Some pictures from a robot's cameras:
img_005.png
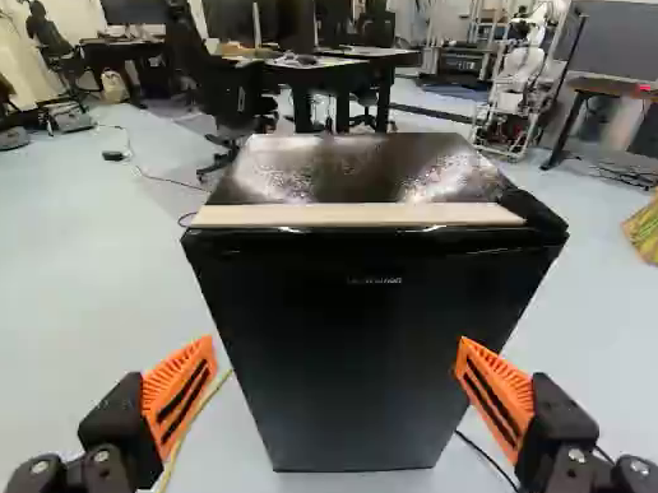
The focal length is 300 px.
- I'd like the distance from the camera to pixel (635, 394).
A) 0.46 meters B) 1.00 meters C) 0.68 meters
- B)
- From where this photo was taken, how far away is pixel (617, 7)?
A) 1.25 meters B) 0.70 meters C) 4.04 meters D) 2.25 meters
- D)
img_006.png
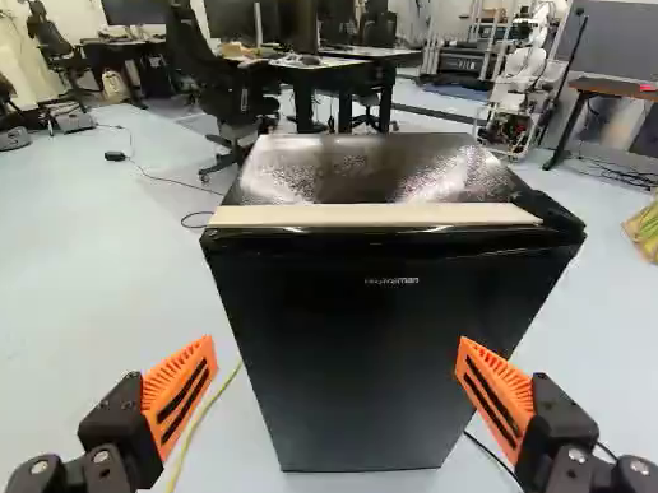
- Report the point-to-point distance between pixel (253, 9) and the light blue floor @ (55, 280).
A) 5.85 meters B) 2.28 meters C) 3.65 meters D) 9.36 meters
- B)
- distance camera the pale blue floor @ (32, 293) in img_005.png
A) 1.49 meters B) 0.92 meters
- A)
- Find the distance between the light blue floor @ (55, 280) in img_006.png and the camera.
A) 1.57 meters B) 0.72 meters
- A)
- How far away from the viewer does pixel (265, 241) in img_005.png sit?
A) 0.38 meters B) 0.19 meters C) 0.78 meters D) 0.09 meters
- A)
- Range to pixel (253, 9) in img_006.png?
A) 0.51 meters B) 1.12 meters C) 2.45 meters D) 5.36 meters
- C)
